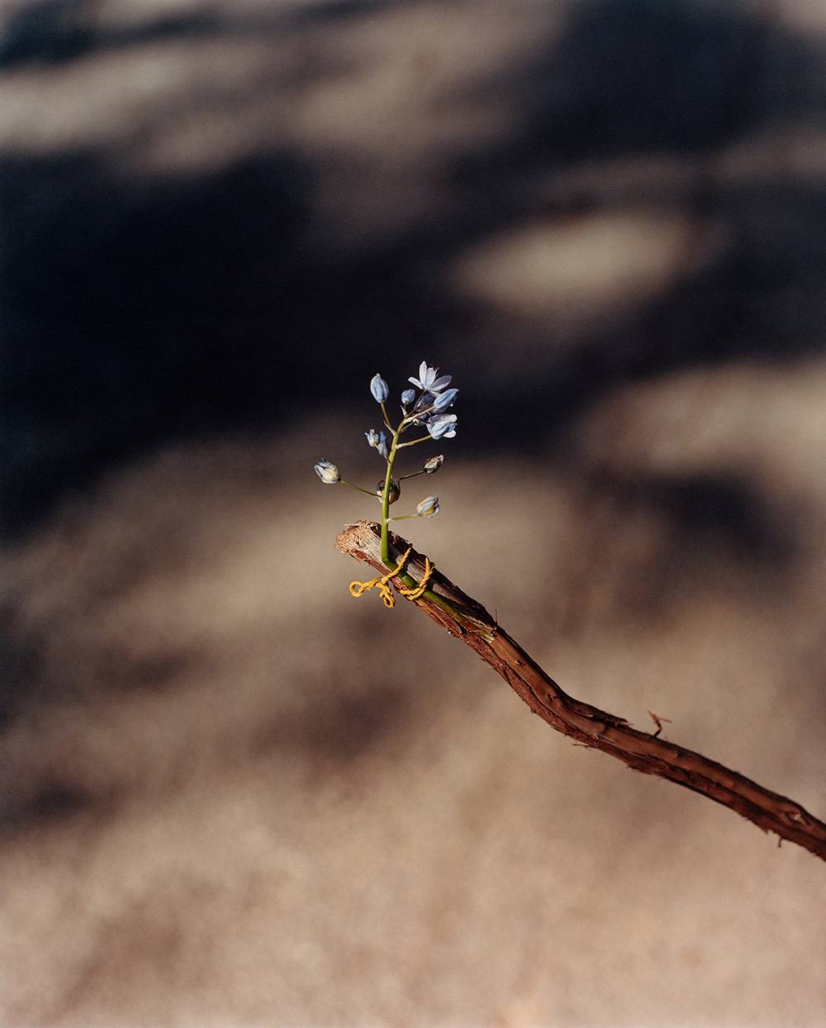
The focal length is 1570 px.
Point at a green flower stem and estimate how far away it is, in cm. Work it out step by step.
Position in the image: (386, 492)
Edge pixels: (385, 566), (402, 420)
Size in the image = √((402 − 385)² + (566 − 420)²) = 147 px
True size ≈ 6.0 cm
Distance = focal length × true size ÷ size in the image = 1570 × 6.0 ÷ 147 = 64.1 cm
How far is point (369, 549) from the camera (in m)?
0.695
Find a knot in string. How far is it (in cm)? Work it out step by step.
Position in the image: (386, 583)
Edge pixels: (350, 594), (432, 573)
Size in the image = √((432 − 350)² + (594 − 573)²) = 85 px
True size ≈ 3.8 cm
Distance = focal length × true size ÷ size in the image = 1570 × 3.8 ÷ 85 = 70.2 cm
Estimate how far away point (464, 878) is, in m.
0.906
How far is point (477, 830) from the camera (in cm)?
92.2
